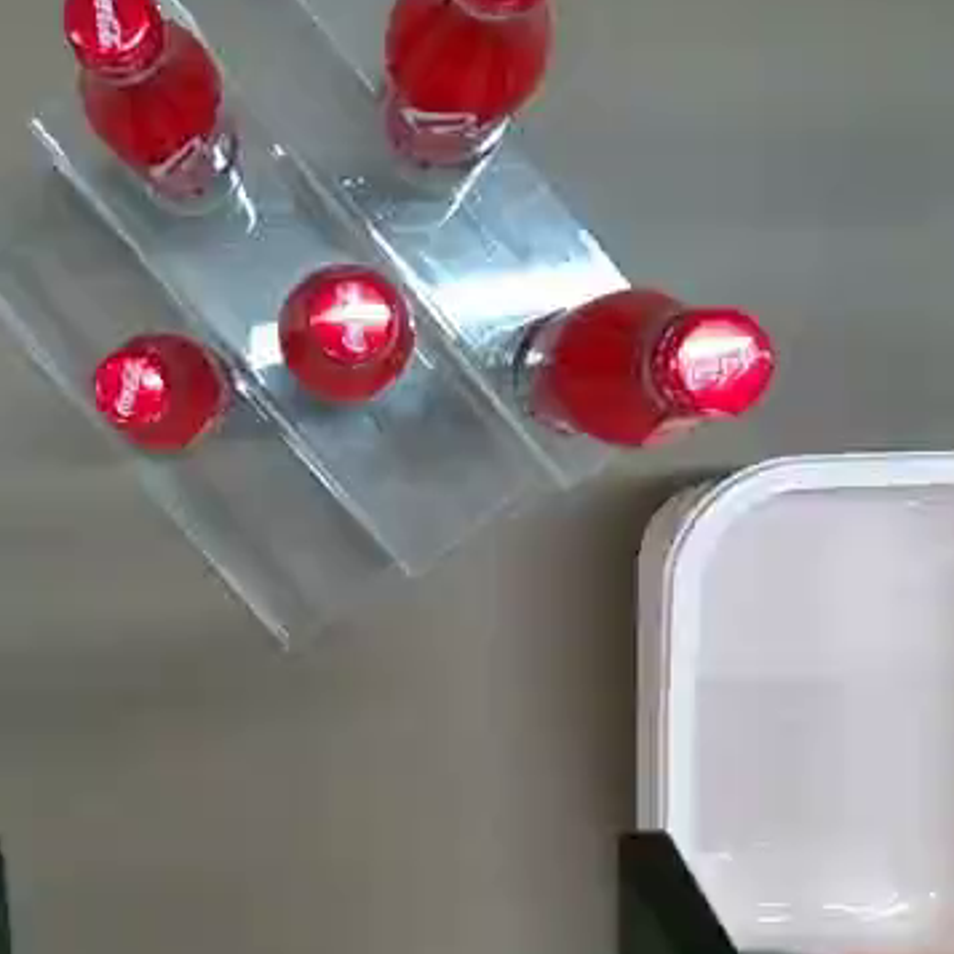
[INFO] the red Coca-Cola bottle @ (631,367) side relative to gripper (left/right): Right
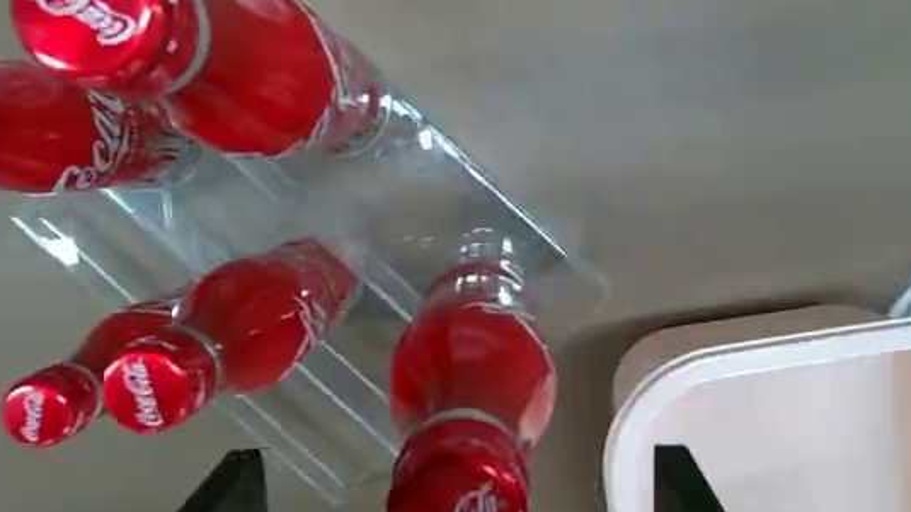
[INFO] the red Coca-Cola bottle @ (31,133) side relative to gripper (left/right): Left
